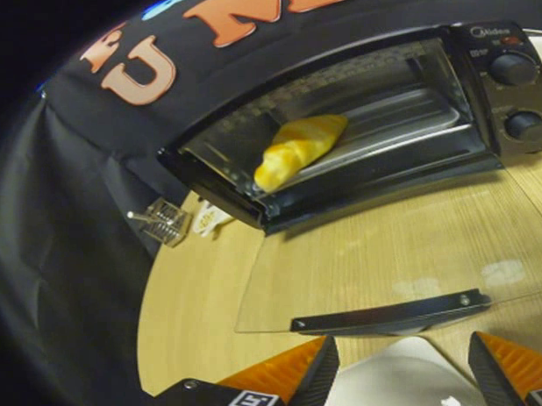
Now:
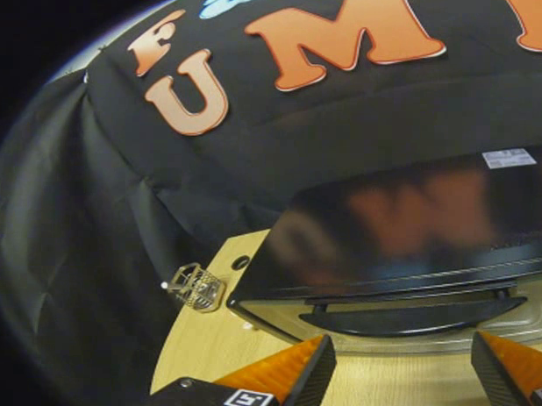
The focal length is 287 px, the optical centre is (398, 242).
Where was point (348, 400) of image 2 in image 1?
[291, 258]
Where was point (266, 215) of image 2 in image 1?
hidden
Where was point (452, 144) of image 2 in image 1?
hidden
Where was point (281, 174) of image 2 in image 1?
hidden
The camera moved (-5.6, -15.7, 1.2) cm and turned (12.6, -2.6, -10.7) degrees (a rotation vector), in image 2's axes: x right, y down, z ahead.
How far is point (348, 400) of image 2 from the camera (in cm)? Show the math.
Same point in image 1: (291, 258)
Lens distortion: too large to triangulate
Depth by eye ≈ 30.2 cm
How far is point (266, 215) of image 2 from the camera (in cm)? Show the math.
Same point in image 1: hidden, so can't triangulate
Depth by eye ≈ 70.6 cm
